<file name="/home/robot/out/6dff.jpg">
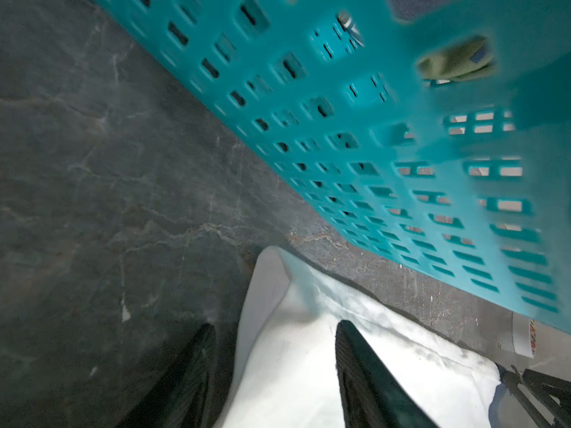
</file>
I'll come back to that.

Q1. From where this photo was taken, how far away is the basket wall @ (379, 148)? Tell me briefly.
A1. 2.8 inches or so.

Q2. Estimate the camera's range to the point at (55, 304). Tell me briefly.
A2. Around 2.7 inches.

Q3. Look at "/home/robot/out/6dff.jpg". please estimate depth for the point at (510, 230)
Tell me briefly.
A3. Roughly 2.9 inches from the viewpoint.

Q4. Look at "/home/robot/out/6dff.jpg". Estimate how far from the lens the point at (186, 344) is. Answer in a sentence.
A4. The depth is 3.6 inches.

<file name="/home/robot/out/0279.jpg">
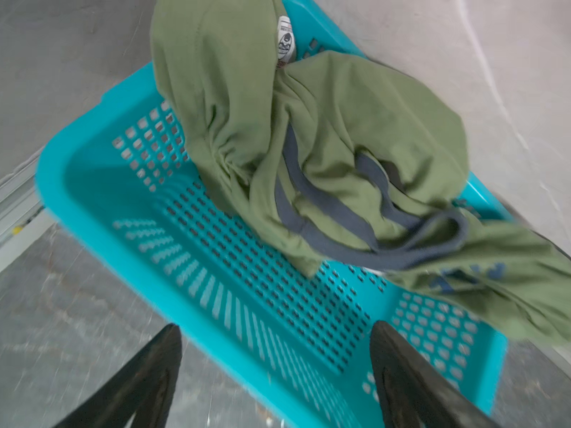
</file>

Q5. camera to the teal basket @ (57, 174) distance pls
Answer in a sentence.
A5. Its depth is about 5.2 inches.

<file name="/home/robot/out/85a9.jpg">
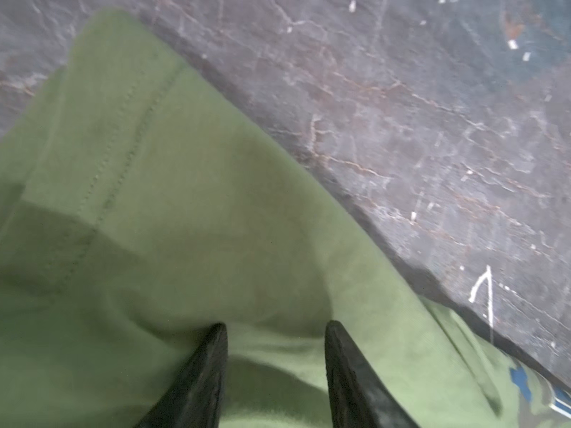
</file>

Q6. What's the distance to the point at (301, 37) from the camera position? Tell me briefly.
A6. Looks like 3.9 inches.

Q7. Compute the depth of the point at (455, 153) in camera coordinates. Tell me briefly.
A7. Somewhere near 5.5 inches.

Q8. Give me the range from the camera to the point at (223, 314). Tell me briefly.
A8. Somewhere near 3.7 inches.

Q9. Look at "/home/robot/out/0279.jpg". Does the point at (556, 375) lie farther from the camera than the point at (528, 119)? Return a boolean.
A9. True

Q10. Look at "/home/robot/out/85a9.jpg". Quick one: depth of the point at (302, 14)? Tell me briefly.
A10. About 3.8 inches from the camera.

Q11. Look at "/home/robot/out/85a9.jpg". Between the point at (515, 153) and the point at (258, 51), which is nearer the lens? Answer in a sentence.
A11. The point at (258, 51) is closer to the camera.

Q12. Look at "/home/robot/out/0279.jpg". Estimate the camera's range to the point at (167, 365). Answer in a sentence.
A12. The depth is 3.3 inches.

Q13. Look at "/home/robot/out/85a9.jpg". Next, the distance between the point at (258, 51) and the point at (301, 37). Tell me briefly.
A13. 0.8 inches

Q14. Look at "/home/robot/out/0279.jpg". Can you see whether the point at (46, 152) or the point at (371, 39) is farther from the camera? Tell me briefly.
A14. Looks like the point at (371, 39).

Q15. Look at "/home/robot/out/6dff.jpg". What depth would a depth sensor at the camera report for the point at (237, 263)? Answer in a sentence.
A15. I'd estimate 4.2 inches.

